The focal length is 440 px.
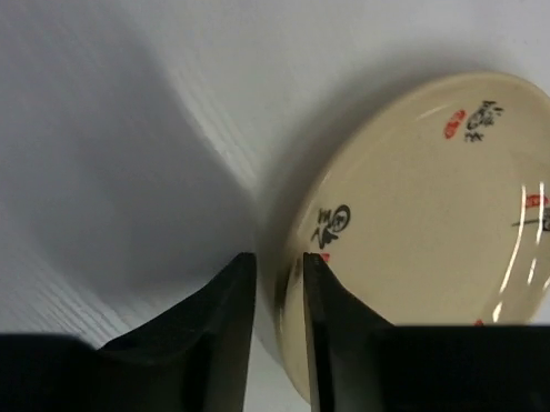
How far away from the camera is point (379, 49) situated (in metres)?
0.144

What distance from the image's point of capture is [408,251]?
174 millimetres

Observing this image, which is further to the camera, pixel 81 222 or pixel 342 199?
pixel 342 199

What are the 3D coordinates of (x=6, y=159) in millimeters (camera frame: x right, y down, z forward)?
(-68, -12, 113)

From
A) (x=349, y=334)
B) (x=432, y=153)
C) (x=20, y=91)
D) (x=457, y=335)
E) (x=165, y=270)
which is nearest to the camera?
(x=457, y=335)

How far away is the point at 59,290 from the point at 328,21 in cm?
11.4

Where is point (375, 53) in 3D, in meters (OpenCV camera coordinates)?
(0.033, -0.051, 0.144)

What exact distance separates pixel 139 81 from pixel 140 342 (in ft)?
0.244

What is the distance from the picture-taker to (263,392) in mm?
173

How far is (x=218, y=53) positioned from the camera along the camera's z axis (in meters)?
0.125

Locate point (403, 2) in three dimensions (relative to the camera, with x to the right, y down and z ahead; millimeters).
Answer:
(43, -68, 143)

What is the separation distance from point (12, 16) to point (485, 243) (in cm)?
18.9

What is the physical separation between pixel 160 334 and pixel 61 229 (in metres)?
0.062

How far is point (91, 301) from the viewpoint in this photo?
0.133 m

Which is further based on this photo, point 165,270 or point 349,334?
point 165,270

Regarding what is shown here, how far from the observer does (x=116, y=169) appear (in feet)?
0.407

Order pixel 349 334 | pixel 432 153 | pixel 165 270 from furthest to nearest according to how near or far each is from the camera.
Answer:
pixel 432 153
pixel 165 270
pixel 349 334

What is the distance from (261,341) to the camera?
0.538 feet

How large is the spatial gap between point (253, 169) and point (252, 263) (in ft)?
0.100

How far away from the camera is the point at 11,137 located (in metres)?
0.112

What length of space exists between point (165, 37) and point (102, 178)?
0.042 metres

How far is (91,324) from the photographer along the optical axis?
13.6 centimetres

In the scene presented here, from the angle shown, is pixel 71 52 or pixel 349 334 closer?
pixel 349 334
